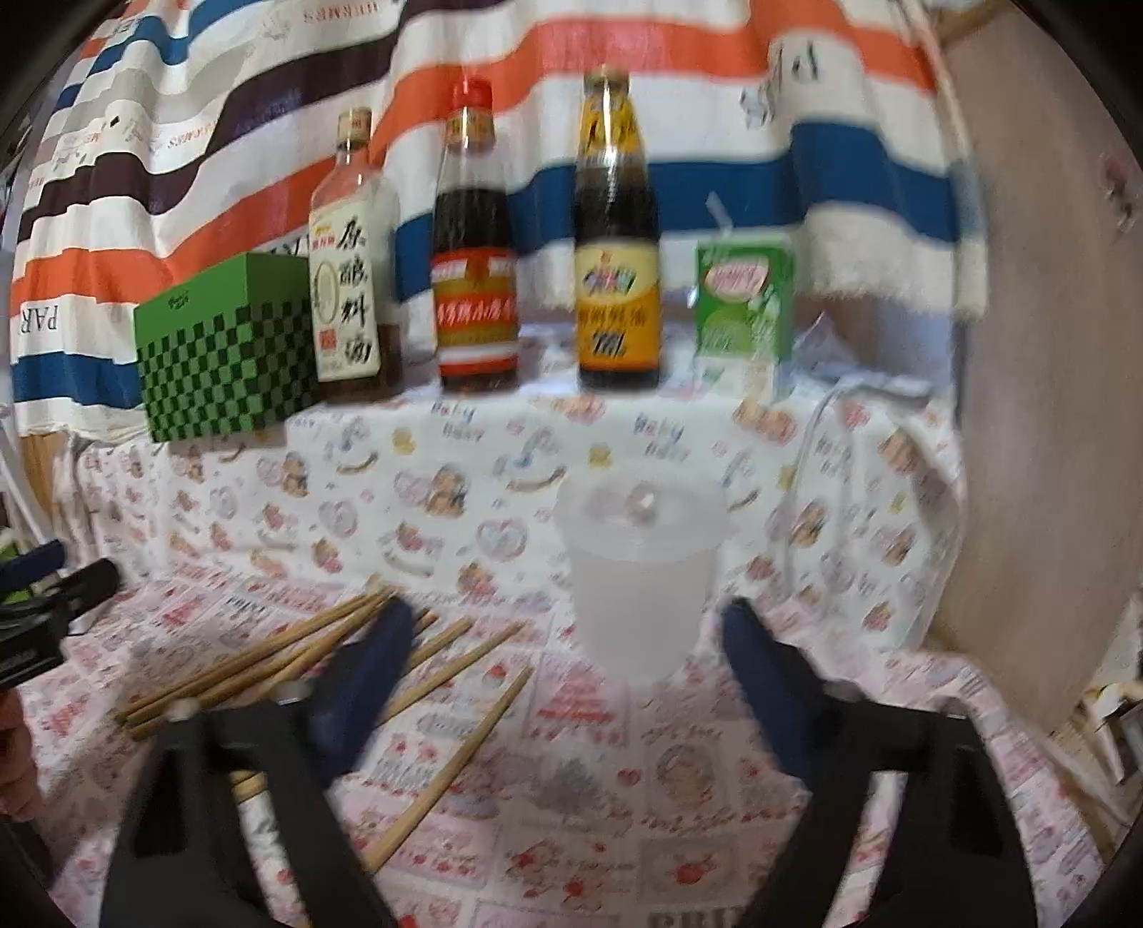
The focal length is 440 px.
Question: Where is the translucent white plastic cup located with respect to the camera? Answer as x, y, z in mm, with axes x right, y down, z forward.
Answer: (35, 22, 200)

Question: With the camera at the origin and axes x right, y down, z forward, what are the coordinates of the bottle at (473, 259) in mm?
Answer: (-64, -151, 265)

